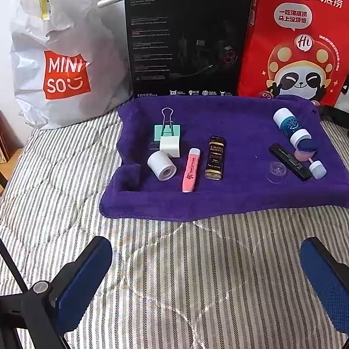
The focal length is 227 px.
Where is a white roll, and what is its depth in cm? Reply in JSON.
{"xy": [162, 166], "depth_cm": 29.5}
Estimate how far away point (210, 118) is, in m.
0.400
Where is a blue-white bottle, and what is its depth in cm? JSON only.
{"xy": [288, 122], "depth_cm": 36.6}
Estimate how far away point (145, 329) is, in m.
0.194
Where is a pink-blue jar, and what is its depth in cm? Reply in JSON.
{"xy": [304, 147], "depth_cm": 32.9}
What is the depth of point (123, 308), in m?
0.206
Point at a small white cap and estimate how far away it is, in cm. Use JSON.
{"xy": [317, 170], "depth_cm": 31.9}
